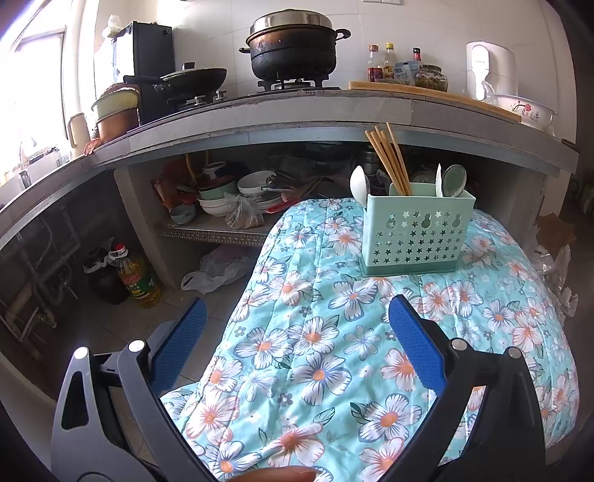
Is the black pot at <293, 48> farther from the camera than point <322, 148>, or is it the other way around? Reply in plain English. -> Of the pair the black pot at <293, 48> and point <322, 148>, the one farther out is point <322, 148>.
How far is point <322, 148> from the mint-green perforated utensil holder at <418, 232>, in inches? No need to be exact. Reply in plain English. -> The straight-line distance between point <322, 148> and the mint-green perforated utensil holder at <418, 232> is 25 in.
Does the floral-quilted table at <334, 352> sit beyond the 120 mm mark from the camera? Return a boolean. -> true
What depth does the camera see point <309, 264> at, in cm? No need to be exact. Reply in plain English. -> The z-distance from the camera to point <309, 264> is 38 cm.
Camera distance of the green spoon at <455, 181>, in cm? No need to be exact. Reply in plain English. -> From where the picture was taken, the green spoon at <455, 181> is about 31 cm away.
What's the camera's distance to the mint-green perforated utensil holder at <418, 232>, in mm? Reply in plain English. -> The mint-green perforated utensil holder at <418, 232> appears at a camera distance of 313 mm.
